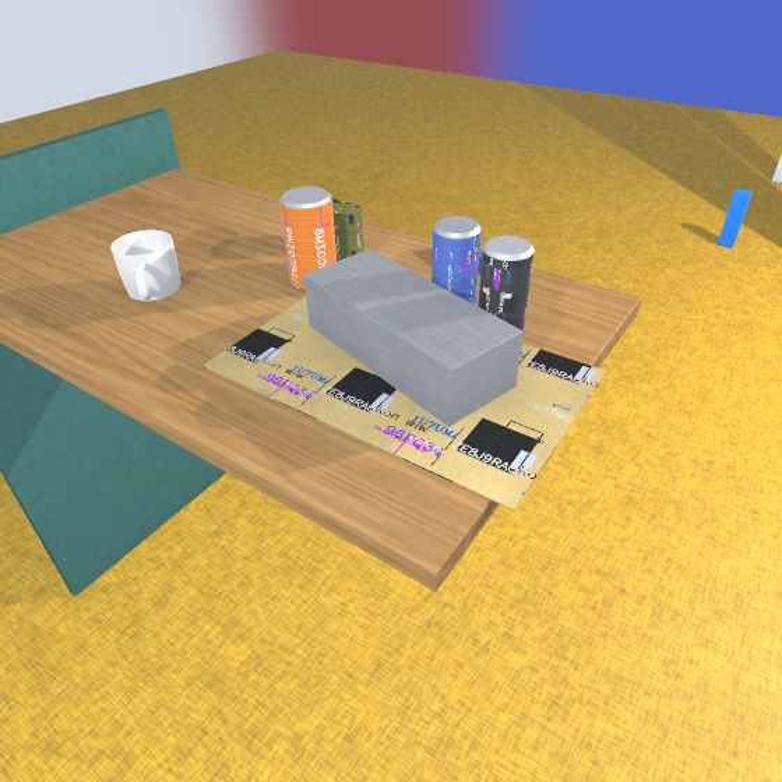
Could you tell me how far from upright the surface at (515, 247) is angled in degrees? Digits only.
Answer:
89
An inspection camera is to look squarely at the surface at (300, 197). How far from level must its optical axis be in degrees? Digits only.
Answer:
89
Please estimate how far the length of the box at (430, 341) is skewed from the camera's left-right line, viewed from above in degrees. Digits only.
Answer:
50
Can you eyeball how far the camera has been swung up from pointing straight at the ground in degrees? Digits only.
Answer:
51
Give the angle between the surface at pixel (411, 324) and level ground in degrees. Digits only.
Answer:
0
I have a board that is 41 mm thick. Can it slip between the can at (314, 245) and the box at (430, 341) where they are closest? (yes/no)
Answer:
yes
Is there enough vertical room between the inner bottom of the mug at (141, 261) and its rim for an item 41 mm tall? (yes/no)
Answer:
yes
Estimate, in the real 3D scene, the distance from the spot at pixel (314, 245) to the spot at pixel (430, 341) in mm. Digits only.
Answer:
267
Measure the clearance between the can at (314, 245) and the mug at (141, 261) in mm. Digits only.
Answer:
149
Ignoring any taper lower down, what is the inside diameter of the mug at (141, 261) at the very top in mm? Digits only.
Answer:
75
